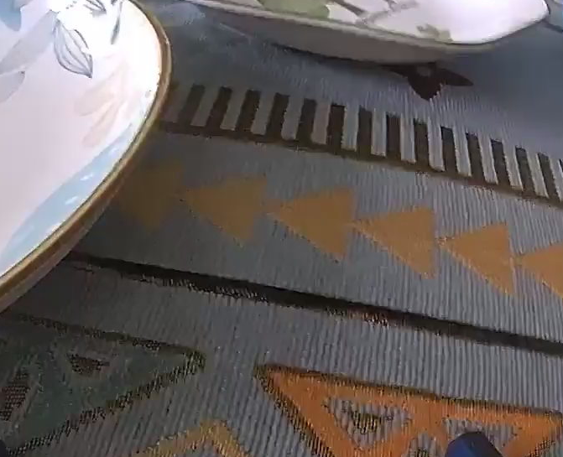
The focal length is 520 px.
Prompt: From the viewpoint of this shot, is point 114,329 under 10 inches away?
Response: Yes.

Prompt: How much greater is the camera distance to point 409,75 than to point 24,122? Answer in inches.
Response: About 1.9 inches.

Prompt: Which of point 256,199 and point 63,277 is the camera farther from?
Response: Point 256,199.

Prompt: What's the distance to point 100,378 from the camera position? Answer in inches.
Response: About 4.6 inches.

Prompt: I'd like the distance from the camera to point 227,246. Answer in inches.
Response: About 5.7 inches.

Prompt: What's the distance between point 114,329 and point 227,246? Answer in inches.
Response: About 1.6 inches.

